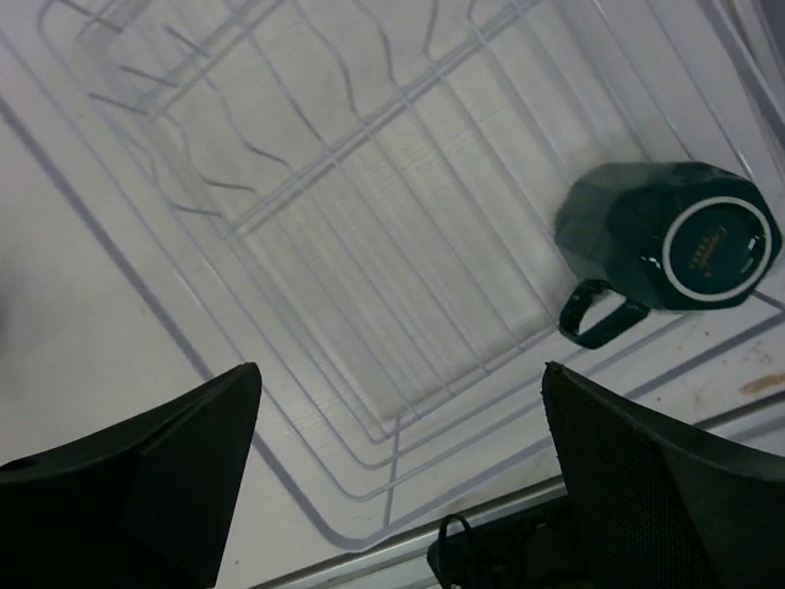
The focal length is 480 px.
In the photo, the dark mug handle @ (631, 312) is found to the right of the gripper.
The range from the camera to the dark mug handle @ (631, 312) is 25.1 centimeters.
